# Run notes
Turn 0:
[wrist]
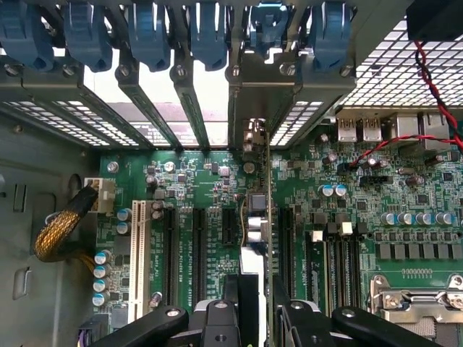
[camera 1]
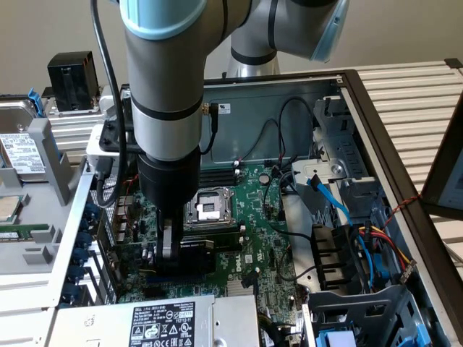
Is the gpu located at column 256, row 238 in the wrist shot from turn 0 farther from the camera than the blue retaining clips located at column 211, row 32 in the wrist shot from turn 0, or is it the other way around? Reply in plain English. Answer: The gpu is more distant.
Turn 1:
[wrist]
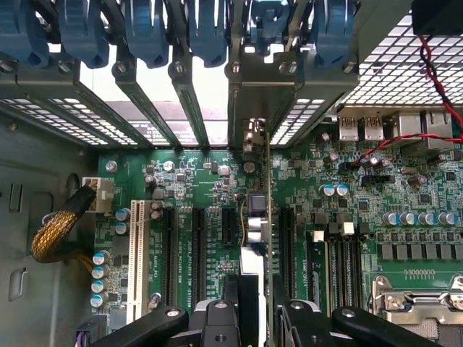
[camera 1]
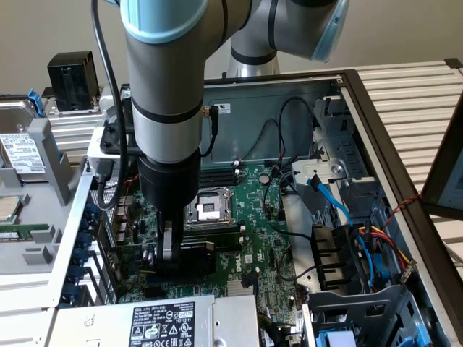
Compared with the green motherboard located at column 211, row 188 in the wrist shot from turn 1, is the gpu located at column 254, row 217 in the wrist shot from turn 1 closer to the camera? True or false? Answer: true
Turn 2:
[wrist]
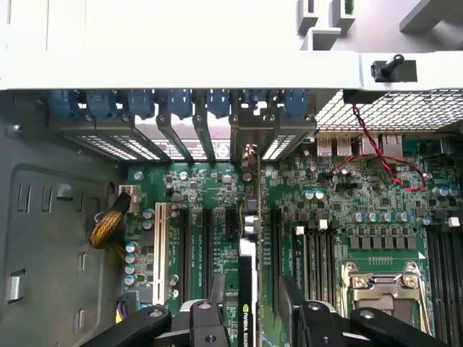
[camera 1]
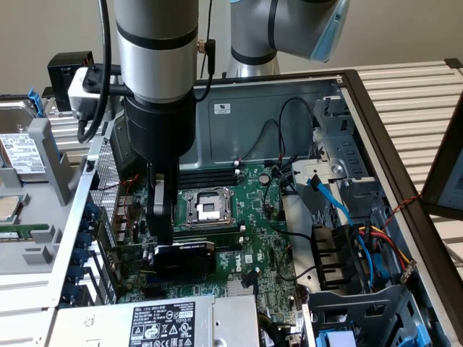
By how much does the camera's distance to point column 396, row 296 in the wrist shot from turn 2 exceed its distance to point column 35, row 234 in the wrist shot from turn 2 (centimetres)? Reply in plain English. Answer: It's 9.5 cm farther away.
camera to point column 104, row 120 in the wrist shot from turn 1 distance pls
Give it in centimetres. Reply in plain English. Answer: 14.6 cm or so.
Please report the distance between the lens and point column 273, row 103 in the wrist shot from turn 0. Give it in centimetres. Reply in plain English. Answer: Close to 12.1 cm.
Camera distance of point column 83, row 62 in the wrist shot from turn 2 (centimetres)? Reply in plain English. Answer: Depth: 11.8 cm.
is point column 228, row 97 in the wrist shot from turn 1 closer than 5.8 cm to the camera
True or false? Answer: false
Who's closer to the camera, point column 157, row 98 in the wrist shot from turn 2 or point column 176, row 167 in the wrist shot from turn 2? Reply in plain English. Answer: That would be point column 157, row 98 in the wrist shot from turn 2.
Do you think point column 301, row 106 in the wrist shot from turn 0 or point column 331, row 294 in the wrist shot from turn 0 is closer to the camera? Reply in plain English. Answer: Closer: point column 301, row 106 in the wrist shot from turn 0
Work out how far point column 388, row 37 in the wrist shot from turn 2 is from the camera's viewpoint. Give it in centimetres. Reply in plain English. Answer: Around 29.6 cm.
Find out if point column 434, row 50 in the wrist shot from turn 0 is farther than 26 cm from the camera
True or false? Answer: false
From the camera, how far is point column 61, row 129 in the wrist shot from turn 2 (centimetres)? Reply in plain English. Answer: 15.9 cm.
